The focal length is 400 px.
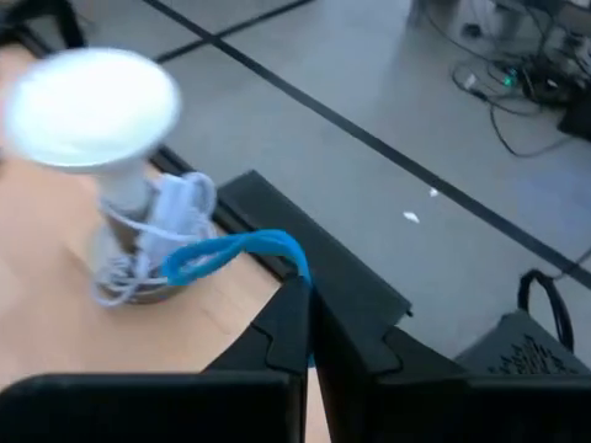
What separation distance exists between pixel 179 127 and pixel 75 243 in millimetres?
1329

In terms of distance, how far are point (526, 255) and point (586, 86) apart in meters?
0.88

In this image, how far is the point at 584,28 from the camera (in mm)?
1851

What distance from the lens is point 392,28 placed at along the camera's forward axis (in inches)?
87.45

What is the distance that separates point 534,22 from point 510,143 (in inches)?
31.19

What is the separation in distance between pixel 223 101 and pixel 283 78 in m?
0.33

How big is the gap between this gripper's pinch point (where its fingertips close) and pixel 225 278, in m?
0.23

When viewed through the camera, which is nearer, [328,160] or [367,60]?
[328,160]

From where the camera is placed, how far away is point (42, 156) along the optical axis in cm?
18.7

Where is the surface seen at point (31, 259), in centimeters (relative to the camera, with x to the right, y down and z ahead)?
(-22.5, 3.2, 32.1)

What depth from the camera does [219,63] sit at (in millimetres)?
1871

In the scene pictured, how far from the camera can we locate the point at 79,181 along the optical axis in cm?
37.7

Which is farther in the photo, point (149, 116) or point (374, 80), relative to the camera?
point (374, 80)

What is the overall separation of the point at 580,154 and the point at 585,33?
1.910ft

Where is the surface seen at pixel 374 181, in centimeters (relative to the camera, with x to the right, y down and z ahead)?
(29.3, -14.9, 150.7)

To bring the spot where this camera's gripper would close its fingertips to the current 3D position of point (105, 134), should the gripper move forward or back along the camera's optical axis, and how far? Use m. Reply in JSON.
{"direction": "forward", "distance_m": 0.085}

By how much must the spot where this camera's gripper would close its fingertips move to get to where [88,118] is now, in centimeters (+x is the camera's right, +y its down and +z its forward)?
(-10.9, -7.1, 8.5)

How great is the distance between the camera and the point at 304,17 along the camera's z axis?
221.7 cm

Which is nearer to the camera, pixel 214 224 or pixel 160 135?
pixel 160 135

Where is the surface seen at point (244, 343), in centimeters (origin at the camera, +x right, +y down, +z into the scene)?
(-0.9, 2.1, 6.7)

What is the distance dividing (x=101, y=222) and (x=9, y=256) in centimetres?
7.9

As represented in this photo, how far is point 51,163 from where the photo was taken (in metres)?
0.19

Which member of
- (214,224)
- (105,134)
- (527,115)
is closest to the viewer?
(105,134)

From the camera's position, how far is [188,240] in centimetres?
27.1

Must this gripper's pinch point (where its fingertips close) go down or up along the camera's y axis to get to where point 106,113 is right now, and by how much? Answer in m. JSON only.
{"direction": "up", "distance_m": 0.075}

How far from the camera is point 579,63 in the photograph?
1.93 metres

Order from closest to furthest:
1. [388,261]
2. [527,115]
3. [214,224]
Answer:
1. [214,224]
2. [388,261]
3. [527,115]
